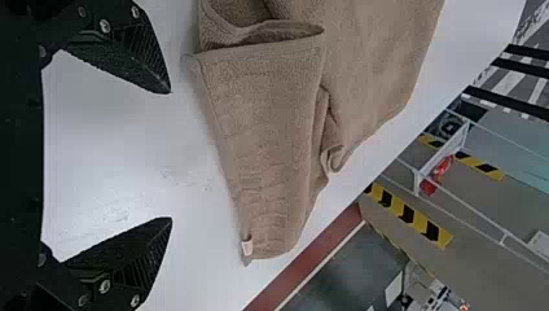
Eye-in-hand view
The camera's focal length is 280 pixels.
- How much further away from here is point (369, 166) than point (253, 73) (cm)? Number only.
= 29.0
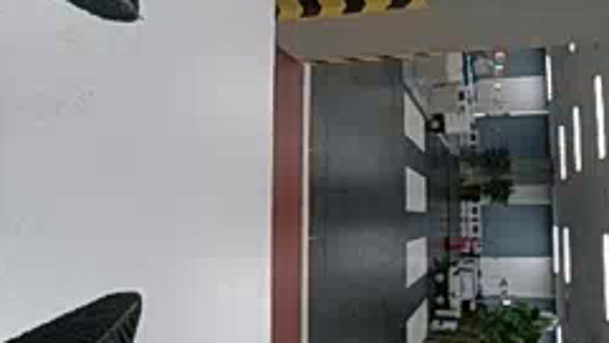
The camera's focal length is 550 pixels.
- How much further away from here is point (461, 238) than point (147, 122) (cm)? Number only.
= 896.4
